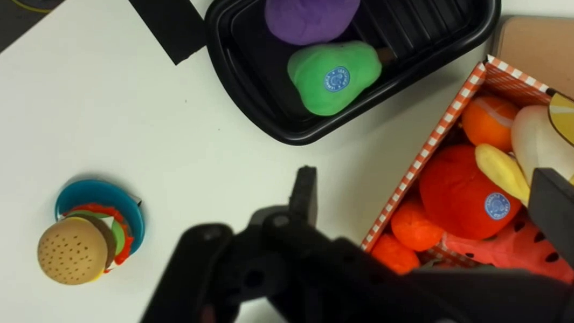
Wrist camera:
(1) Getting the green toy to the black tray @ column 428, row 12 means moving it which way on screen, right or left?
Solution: Right.
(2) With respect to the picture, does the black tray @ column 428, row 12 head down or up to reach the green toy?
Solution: Down.
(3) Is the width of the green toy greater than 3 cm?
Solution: Yes.
